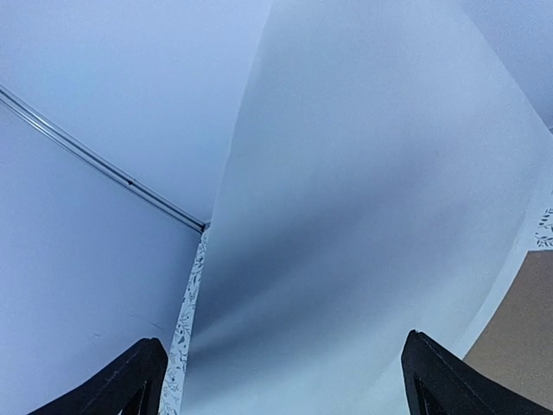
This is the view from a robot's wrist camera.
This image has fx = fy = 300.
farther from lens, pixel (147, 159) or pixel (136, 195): pixel (136, 195)
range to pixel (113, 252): 731 millimetres
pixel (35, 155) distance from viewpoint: 594 millimetres
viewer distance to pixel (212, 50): 414 millimetres
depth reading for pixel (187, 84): 480 millimetres
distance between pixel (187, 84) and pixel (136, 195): 477 millimetres
